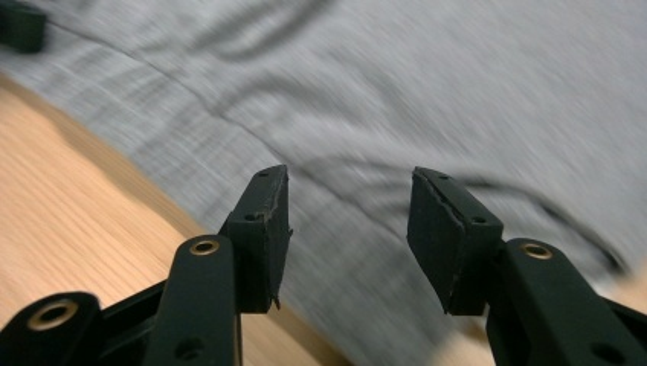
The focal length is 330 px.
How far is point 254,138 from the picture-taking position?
151 mm

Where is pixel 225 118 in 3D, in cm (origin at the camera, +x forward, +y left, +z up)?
(16.0, 4.7, 3.1)

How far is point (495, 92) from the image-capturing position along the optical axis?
172mm

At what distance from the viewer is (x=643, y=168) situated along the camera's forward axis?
0.489 ft

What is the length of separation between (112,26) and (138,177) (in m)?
0.102

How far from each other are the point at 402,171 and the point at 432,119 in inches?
1.81

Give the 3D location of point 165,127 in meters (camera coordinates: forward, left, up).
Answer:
(0.159, 0.076, 0.027)

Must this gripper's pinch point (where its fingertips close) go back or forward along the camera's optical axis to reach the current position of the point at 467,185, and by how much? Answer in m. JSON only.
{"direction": "forward", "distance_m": 0.022}

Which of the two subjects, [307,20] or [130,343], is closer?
[130,343]

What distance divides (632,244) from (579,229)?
2.5 centimetres

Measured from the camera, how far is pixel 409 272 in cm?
10.5

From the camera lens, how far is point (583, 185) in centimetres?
14.4

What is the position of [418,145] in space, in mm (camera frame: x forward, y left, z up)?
(149, -43, 17)

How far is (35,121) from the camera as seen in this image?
161 millimetres

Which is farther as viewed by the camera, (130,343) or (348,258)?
(348,258)

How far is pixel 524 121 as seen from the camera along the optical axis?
6.42 inches

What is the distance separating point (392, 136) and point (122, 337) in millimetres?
125

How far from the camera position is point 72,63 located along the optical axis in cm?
17.7

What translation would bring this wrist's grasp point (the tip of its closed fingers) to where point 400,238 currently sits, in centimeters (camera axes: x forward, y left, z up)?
(0.3, -1.8, -1.3)

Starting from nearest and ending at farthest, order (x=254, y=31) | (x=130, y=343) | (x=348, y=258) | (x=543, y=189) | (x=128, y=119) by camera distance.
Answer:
(x=130, y=343) → (x=348, y=258) → (x=543, y=189) → (x=128, y=119) → (x=254, y=31)

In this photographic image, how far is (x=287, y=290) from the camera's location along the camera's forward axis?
0.328ft

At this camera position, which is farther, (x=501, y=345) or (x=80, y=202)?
(x=80, y=202)

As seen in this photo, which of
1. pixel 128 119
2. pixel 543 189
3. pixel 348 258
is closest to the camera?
pixel 348 258

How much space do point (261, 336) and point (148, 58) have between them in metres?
0.156

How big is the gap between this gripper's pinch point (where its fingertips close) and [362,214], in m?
0.013

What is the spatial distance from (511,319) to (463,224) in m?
0.021

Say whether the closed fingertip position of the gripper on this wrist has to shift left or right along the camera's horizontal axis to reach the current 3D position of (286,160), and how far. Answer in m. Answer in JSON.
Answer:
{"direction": "left", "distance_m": 0.024}
